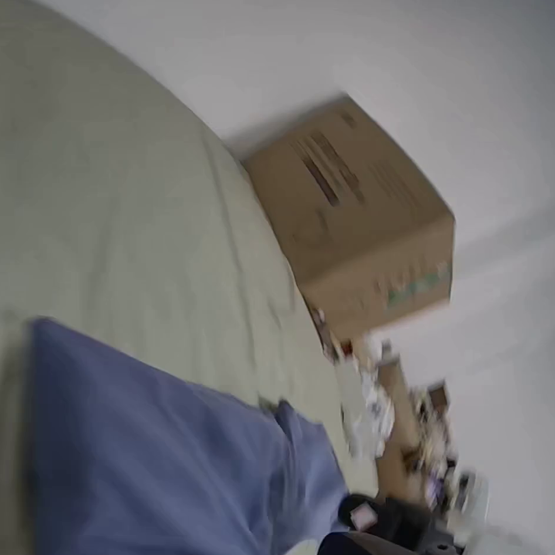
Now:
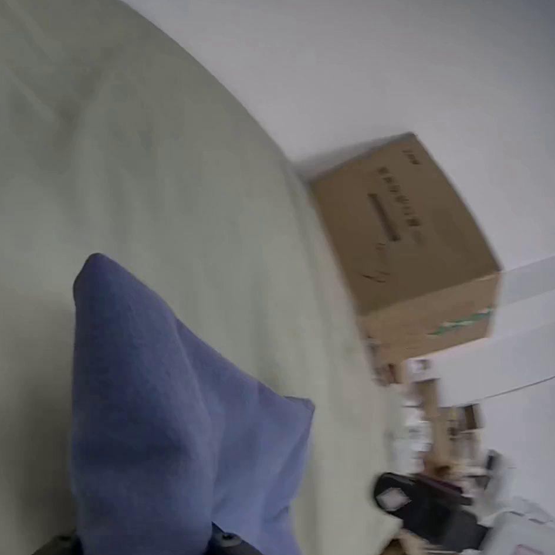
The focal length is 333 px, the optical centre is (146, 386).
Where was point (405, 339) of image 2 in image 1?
[355, 310]
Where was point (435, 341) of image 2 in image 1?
[388, 310]
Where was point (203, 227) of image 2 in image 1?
[35, 139]
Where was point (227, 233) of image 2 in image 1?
[78, 151]
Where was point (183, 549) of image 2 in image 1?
moved
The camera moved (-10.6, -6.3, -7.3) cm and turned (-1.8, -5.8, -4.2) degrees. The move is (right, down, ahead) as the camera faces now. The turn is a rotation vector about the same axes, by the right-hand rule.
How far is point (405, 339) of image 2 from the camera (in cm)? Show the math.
Match in image 1: (355, 310)
Lens distortion: too large to triangulate
Depth ≈ 90.3 cm
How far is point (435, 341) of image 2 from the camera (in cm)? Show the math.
Match in image 1: (388, 310)
Lens distortion: too large to triangulate
Depth ≈ 89.2 cm
